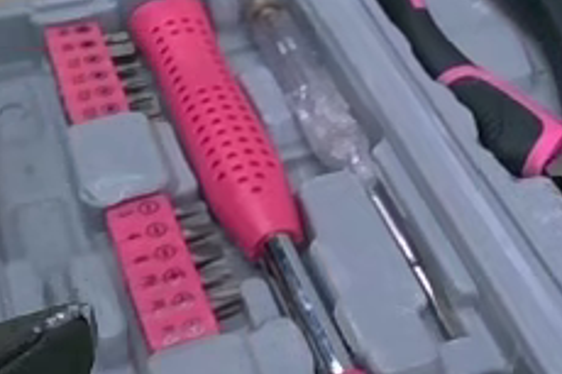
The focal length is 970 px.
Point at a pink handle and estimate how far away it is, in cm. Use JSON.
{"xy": [233, 157], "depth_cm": 24.9}
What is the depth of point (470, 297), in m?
0.226
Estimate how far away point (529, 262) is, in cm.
23.2
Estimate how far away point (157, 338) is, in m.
0.213
